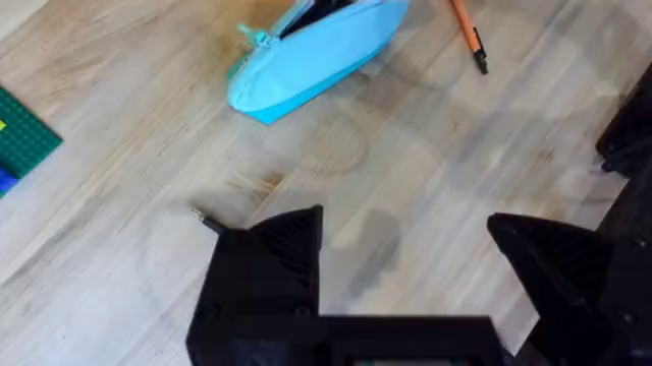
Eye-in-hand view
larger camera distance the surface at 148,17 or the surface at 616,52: the surface at 616,52
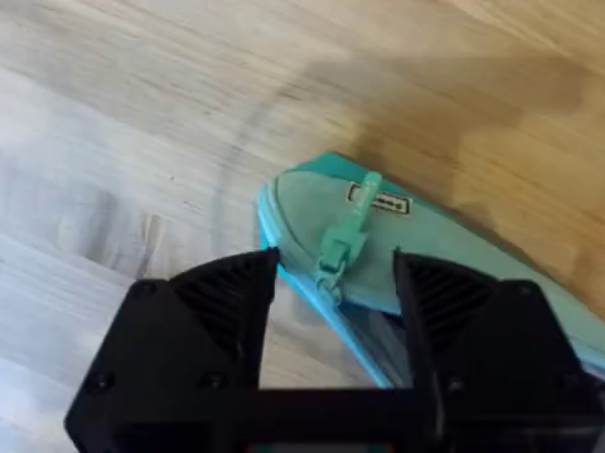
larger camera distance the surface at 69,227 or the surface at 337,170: the surface at 69,227
